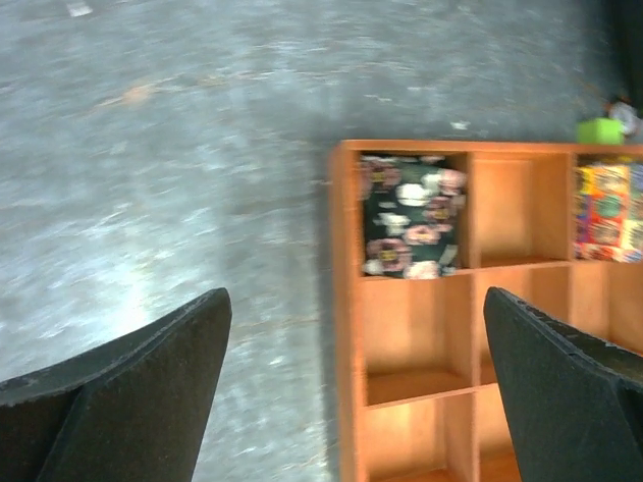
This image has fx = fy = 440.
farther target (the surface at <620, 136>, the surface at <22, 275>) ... The surface at <620, 136>.
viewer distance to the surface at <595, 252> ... 30.3 centimeters.
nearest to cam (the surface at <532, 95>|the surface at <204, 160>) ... The surface at <204, 160>.
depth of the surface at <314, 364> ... 32.4 centimeters.
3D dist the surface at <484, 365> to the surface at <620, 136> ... 22.3 centimeters.
